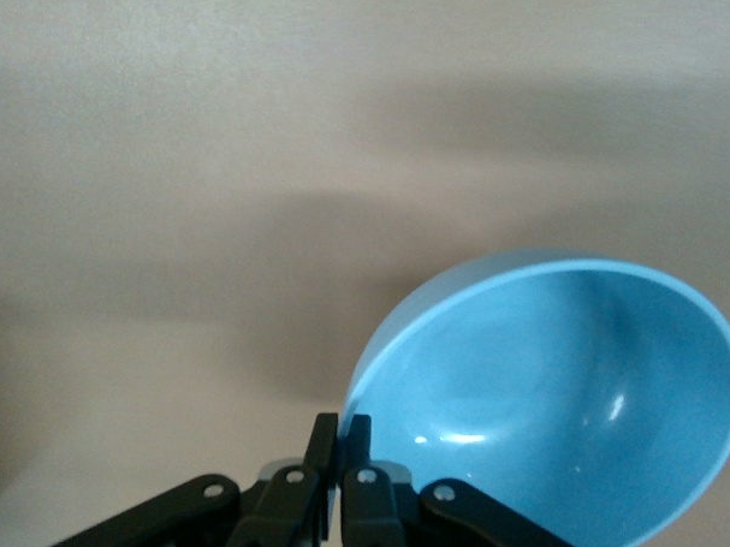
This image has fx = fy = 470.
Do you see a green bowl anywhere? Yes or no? no
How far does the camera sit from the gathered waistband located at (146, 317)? gathered waistband not found
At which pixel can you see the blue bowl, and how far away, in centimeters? (561, 398), 20.0 cm
